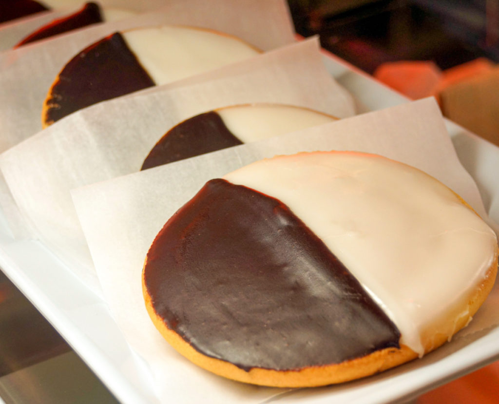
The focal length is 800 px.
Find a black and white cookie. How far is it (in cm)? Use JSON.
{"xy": [229, 130], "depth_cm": 35.1}
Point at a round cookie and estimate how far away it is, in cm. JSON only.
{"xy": [138, 64], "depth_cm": 39.4}
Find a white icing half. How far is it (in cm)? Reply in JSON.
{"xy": [184, 51], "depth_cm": 40.8}
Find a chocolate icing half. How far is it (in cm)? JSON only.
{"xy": [259, 284], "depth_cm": 27.7}
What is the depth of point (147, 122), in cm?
36.6
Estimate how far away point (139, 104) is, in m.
0.368
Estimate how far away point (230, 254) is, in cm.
28.6
